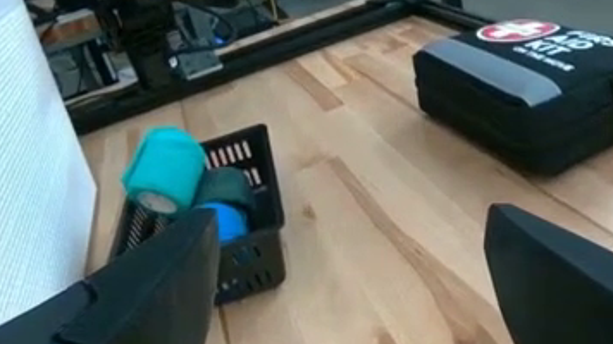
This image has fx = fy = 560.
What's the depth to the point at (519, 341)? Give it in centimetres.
9.6 cm.
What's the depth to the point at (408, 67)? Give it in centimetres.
62.4 cm.
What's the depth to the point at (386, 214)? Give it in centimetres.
40.6 cm.
